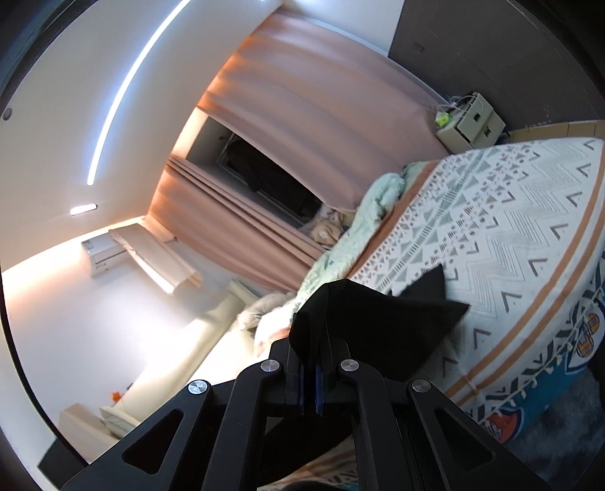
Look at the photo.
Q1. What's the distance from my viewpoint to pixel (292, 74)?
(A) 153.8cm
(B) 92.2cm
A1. (A)

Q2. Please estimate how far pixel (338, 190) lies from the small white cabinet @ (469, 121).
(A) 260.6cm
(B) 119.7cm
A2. (B)

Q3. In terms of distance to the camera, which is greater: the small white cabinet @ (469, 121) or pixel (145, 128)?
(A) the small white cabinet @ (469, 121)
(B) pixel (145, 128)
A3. (B)

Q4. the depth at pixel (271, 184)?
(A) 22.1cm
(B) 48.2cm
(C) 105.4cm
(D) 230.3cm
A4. (D)

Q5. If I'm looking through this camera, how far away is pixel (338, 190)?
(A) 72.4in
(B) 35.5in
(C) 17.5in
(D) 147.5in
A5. (A)

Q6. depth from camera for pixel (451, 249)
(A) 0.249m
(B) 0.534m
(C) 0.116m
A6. (B)

